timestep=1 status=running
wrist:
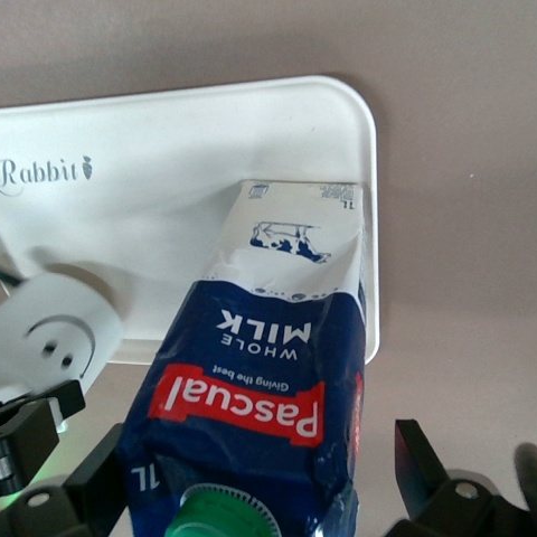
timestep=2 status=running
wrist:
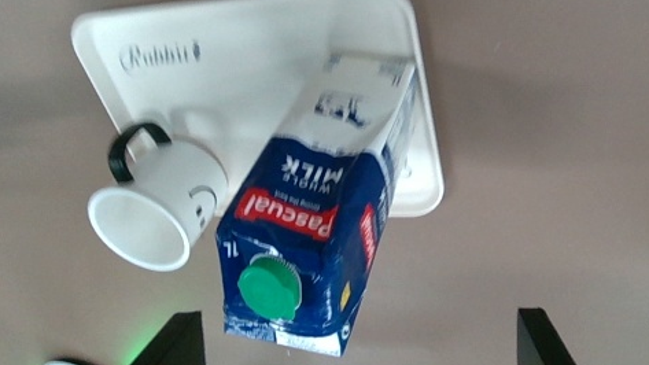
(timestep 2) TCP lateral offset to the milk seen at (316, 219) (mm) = left: 29
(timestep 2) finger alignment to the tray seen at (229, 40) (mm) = left: 123, up: 96
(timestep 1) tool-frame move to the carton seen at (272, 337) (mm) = right: 2, up: 35, forward: 1
